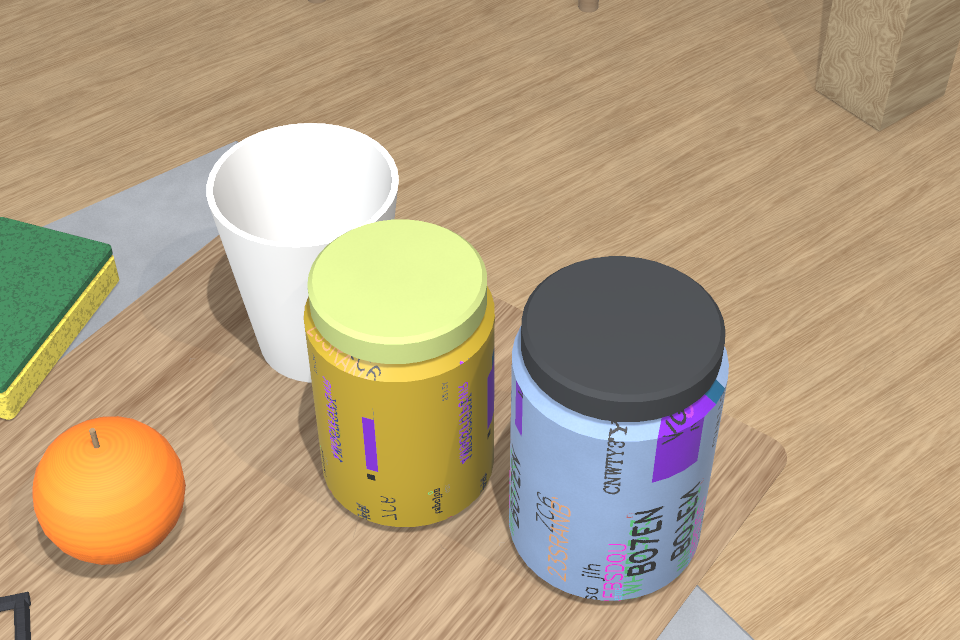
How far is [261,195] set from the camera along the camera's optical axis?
0.691m

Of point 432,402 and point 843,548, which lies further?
point 843,548

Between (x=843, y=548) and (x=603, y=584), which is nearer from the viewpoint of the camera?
(x=603, y=584)

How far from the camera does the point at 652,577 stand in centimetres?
60.2

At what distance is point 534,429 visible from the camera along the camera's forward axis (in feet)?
1.819

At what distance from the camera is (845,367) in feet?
5.092

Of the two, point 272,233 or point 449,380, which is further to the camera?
point 272,233

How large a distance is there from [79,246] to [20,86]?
1.268 metres

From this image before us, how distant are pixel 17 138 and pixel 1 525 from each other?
1282 millimetres

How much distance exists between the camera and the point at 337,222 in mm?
710

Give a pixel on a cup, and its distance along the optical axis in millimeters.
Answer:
(294, 206), 704 millimeters

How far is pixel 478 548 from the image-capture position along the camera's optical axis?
0.633m

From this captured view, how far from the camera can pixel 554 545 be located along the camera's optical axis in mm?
592

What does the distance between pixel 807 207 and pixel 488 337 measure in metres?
1.219

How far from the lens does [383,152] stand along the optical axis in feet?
2.183

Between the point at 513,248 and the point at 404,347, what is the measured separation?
1132mm

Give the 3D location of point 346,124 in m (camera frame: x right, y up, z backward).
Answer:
(-0.169, 0.247, -1.847)

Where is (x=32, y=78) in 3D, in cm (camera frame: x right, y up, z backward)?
(-58.8, 31.7, -191.7)
